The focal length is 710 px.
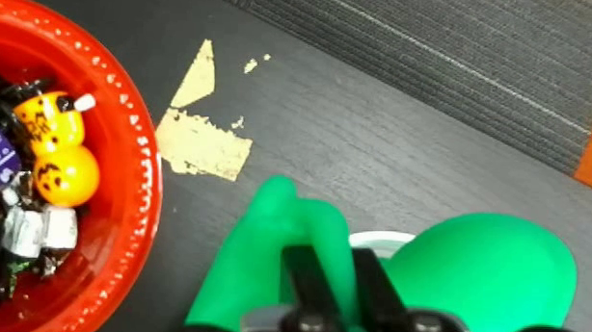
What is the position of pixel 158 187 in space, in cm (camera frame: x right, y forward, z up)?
(-6.2, 31.3, -0.9)

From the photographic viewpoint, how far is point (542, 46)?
130.5 cm

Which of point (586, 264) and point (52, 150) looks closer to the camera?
point (52, 150)

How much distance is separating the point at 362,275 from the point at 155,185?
0.177 meters

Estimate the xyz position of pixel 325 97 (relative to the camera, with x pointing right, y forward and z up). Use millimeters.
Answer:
(15, 392, 37)

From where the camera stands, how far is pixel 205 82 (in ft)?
1.237

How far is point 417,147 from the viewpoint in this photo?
399mm

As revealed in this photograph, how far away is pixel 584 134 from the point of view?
1.295 metres

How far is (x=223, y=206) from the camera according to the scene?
369 mm

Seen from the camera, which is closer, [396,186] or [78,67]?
[78,67]

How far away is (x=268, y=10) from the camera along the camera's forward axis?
47.65 inches

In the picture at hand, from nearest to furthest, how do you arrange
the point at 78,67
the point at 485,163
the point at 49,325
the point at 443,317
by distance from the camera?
the point at 443,317, the point at 49,325, the point at 78,67, the point at 485,163

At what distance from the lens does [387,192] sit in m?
0.390

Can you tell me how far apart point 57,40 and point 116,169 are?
64 mm

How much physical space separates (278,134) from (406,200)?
0.078m

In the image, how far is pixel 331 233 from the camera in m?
0.167

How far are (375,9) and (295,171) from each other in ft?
3.015

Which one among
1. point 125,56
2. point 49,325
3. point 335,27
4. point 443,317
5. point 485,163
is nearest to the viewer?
point 443,317

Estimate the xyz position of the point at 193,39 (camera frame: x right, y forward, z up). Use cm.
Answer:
(-5.5, 38.0, 6.8)

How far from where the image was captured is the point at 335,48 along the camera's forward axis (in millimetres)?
1219

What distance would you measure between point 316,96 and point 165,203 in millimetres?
101

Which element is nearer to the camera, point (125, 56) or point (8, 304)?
point (8, 304)

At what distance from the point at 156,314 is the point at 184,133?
0.314 ft
